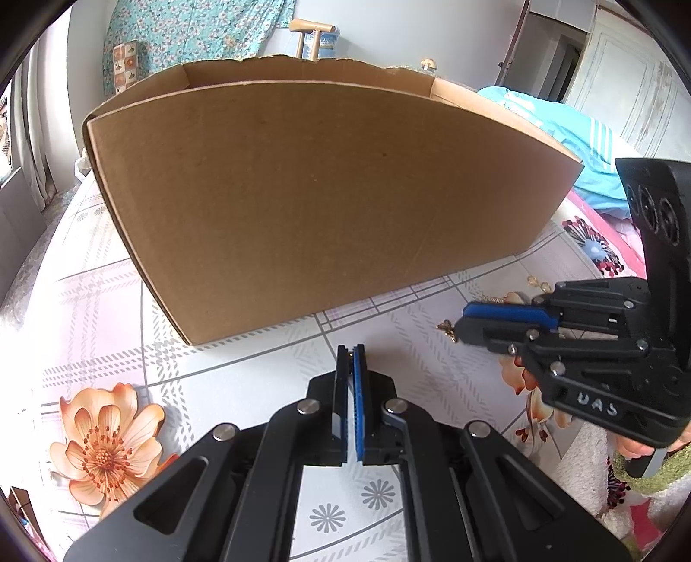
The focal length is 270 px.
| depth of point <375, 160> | 7.4 cm. |
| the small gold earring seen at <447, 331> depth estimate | 15.0 cm. |
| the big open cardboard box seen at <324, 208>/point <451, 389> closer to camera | The big open cardboard box seen at <324, 208>. |
